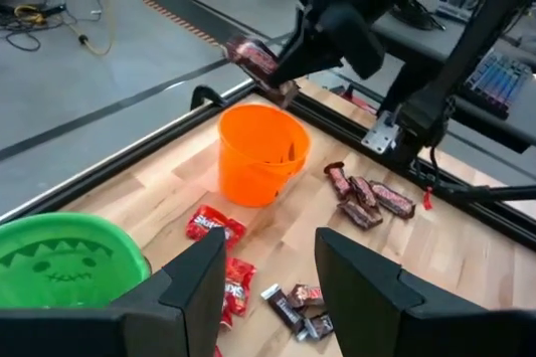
Picture the gripper moving 30 inches forward the way it points: would its fingertips end up short of the bright red squarish packet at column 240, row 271?
A) Yes
B) No
Answer: B)
Which way must the green bucket at column 59, row 259 move to reach the bright red squarish packet, left or right?
A) left
B) right
Answer: B)
Moving 3.3 inches along the pointing direction, do the gripper's fingertips overshoot the green bucket at column 59, row 259?
A) No
B) Yes
Answer: A)
